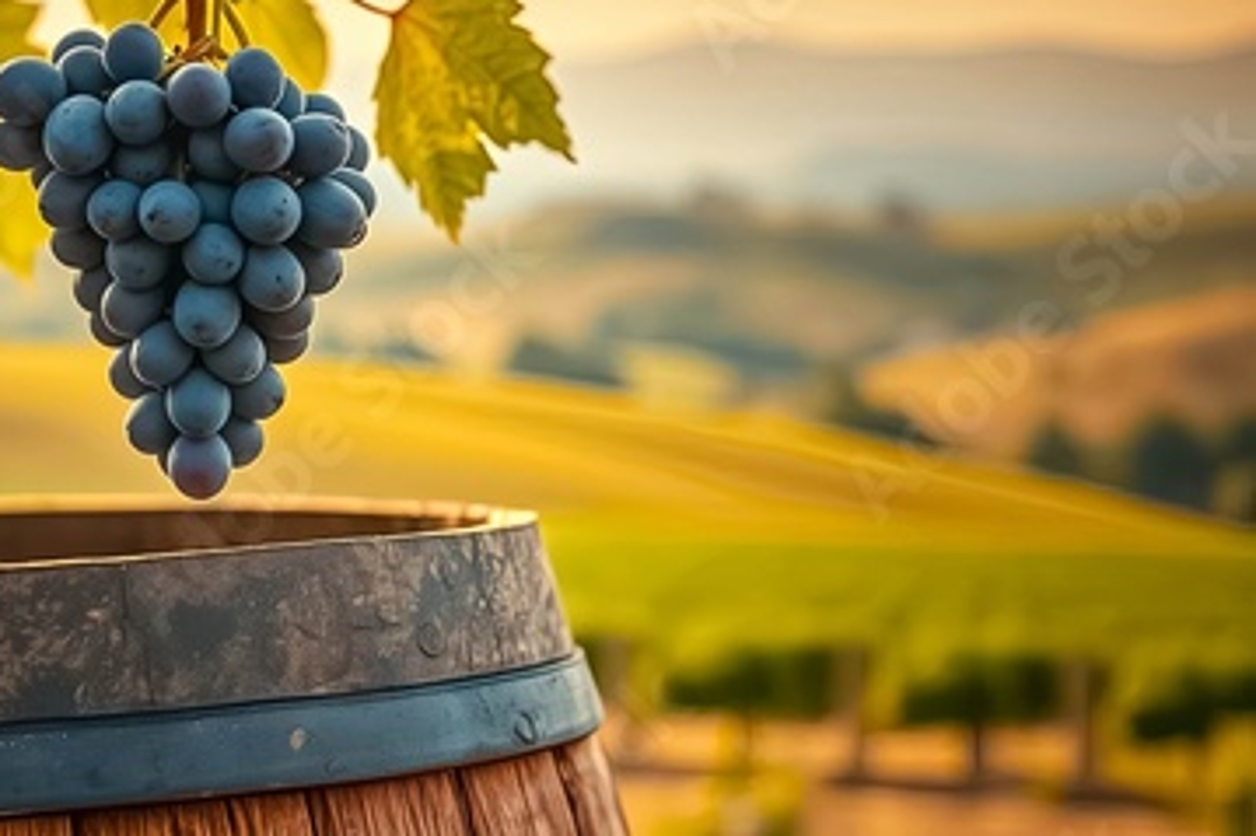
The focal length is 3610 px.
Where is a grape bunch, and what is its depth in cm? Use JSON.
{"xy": [187, 225], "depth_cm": 109.2}
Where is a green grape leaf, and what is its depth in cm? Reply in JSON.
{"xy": [467, 57], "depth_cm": 126.0}
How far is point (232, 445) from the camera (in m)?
1.130
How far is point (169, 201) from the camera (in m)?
1.090
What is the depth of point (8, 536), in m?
1.590
